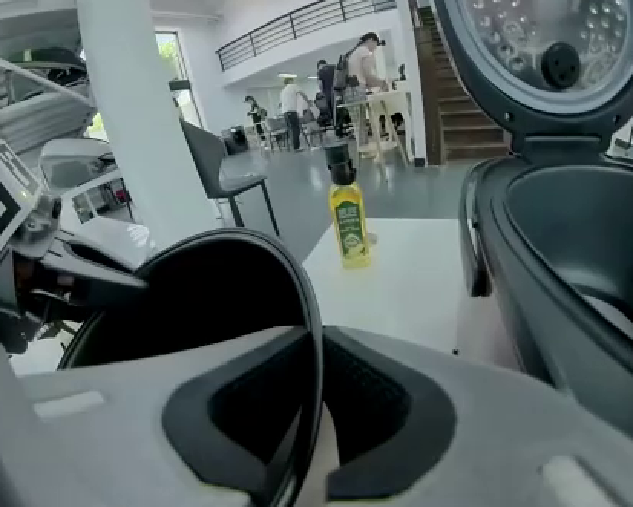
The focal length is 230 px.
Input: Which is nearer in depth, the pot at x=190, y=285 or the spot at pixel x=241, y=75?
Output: pot at x=190, y=285
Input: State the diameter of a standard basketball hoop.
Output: 18 inches (about 46 cm).
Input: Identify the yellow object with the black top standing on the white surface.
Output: It is a bottle of yellow liquid, probably cooking oil, with a black top.
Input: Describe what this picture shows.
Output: A gripper holds the rim of a dark round container near a yellow bottle on a white table and an open-lidded cooker, with people working in a bright room behind.
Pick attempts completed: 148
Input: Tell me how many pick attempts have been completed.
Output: 148 pick attempts have been completed.
